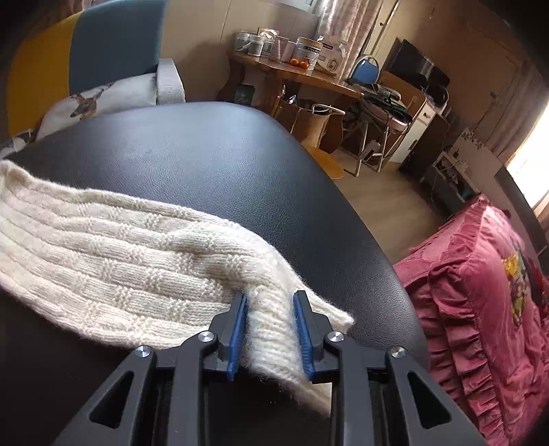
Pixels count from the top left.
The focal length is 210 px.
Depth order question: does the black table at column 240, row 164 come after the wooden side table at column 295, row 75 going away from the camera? No.
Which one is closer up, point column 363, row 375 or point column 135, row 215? point column 363, row 375
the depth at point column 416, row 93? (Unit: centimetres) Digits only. 101.5
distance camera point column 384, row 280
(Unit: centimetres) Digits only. 19.6
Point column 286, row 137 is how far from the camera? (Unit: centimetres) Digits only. 30.1
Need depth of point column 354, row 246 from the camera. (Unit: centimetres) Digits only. 20.9
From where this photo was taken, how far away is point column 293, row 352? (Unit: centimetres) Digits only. 10.1
